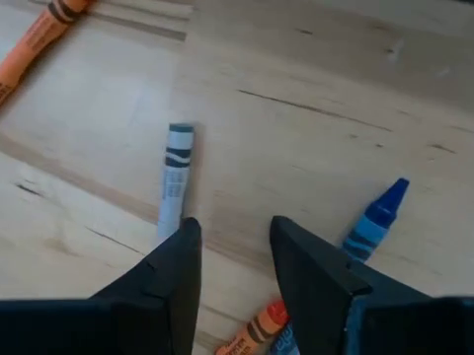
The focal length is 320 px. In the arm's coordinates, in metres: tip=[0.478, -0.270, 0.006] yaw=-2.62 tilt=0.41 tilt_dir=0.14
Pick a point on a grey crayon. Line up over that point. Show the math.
Grey crayon: pixel (176, 177)
Spot straight below the gripper: (244, 228)
Gap right in the picture ≈ -0.025 m
Gap up in the picture ≈ 0.018 m
Picture right, in the arm's axes = (cos(yaw), sin(yaw)) = (cos(-2.62), sin(-2.62)) = (-0.867, -0.498)
Picture up, in the arm's axes = (-sin(yaw), cos(yaw)) = (0.498, -0.867)
Move = gap right * picture right + gap up * picture up = -0.025 * (-0.867, -0.498) + 0.018 * (0.498, -0.867) = (0.031, -0.003) m
Target = tip + move = (0.478, -0.270) + (0.031, -0.003) = (0.509, -0.273) m
Distance to move = sqrt(0.031^2 + (-0.003)^2) = 0.031 m
Lined up before moving (within 0.02 m)? 0.031 >= 0.02, so no
